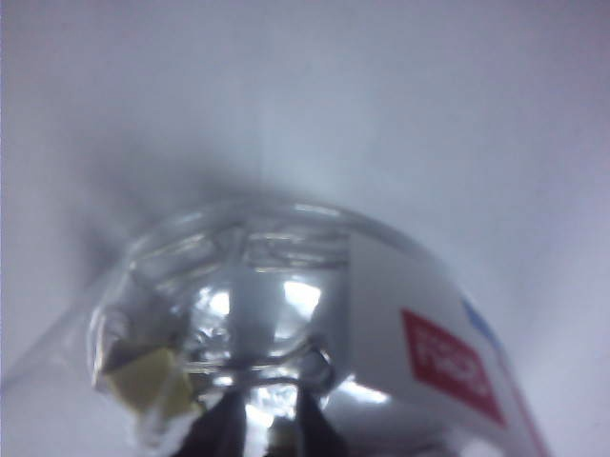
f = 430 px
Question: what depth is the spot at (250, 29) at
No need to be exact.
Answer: 3 inches

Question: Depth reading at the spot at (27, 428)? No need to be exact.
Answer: 5 inches

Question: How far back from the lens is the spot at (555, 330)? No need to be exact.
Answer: 4 inches

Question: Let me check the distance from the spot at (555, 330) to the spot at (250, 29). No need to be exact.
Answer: 3 inches

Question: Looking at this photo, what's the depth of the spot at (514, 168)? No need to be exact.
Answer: 3 inches

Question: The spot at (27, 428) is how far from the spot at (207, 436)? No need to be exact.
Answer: 3 inches

